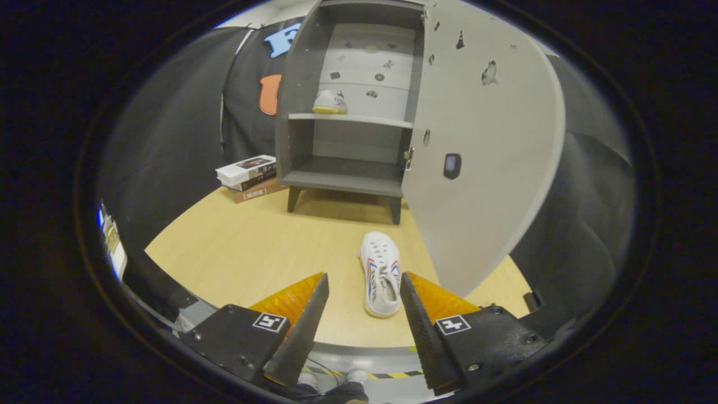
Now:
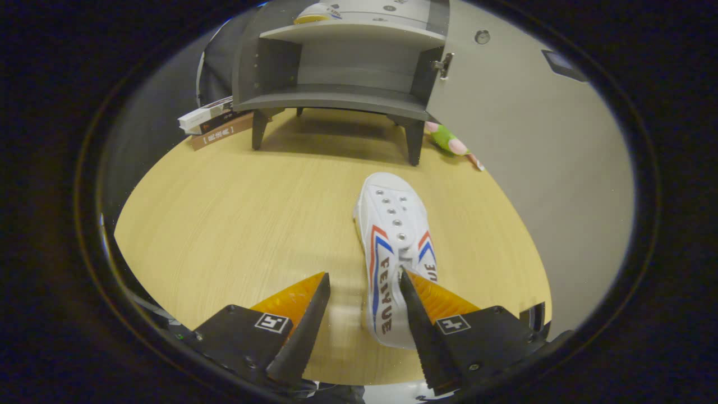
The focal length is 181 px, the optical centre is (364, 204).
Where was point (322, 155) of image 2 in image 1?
[337, 219]
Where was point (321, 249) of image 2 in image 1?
[341, 273]
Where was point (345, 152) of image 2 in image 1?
[351, 217]
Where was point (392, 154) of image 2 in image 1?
[383, 218]
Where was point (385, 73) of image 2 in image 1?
[378, 148]
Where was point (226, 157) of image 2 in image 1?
[268, 215]
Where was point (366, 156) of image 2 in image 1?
[365, 220]
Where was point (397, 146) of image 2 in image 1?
[386, 211]
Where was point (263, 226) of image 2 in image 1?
[307, 261]
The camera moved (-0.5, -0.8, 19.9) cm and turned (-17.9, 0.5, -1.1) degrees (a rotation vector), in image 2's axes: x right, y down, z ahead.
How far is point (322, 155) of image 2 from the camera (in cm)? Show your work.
Same point in image 1: (337, 219)
Lens distortion: too large to triangulate
Depth by eye ≈ 33.9 cm
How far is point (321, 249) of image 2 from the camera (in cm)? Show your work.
Same point in image 1: (341, 273)
Lens distortion: too large to triangulate
Depth by eye ≈ 19.2 cm
